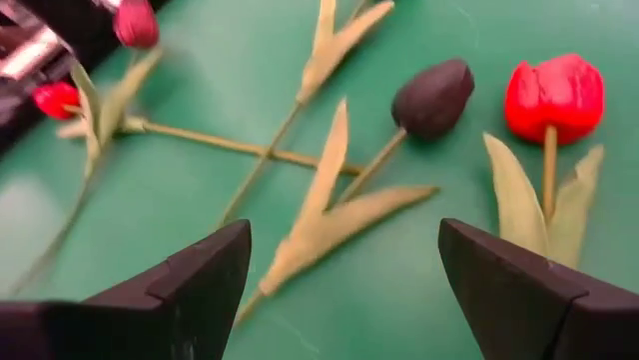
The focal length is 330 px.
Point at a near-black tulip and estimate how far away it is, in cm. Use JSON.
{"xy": [432, 97], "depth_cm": 15.9}
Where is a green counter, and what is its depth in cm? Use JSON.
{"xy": [400, 299], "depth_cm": 14.8}
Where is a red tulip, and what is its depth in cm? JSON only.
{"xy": [556, 95], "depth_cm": 14.5}
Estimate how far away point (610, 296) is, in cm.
5.7
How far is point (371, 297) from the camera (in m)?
0.152
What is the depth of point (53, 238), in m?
0.248
